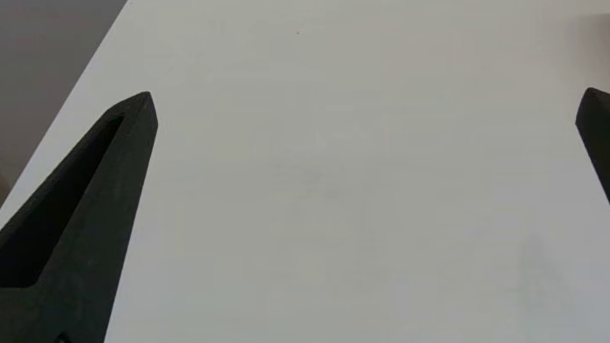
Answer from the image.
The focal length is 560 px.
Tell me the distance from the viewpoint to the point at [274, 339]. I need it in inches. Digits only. 12
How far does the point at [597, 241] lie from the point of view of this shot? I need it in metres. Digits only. 0.34
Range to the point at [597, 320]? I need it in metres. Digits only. 0.30
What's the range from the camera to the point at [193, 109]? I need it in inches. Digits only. 18
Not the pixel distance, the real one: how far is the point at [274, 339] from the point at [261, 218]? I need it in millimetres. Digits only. 87
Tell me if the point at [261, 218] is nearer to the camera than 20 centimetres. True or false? false
